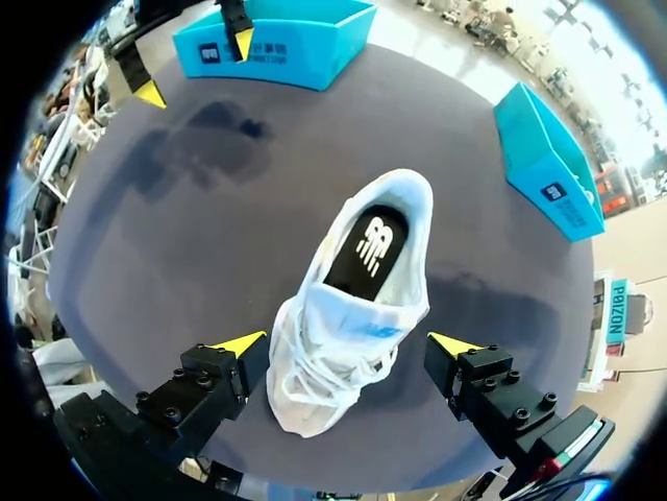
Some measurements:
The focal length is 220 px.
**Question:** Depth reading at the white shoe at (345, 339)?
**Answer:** 5.7 inches

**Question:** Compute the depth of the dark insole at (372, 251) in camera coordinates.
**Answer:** 8.9 inches

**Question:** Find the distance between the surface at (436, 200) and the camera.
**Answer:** 12.1 inches

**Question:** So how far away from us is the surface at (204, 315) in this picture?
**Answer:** 8.7 inches

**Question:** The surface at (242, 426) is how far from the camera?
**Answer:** 7.8 inches

